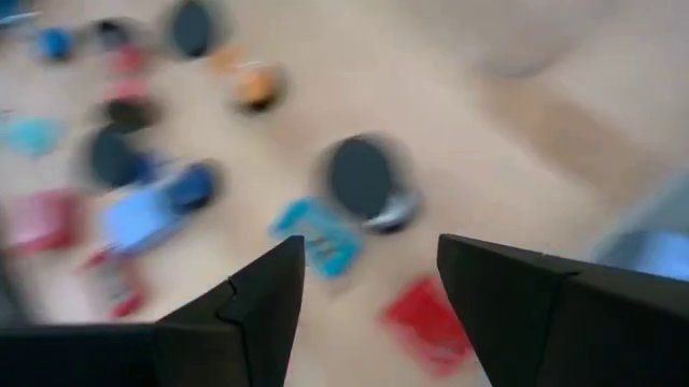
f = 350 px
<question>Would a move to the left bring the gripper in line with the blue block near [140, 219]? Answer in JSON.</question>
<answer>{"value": true}</answer>
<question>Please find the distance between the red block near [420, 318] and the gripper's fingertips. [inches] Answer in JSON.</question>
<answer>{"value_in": 6.0}</answer>
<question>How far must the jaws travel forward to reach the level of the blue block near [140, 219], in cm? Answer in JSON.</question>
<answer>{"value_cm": 18.1}</answer>
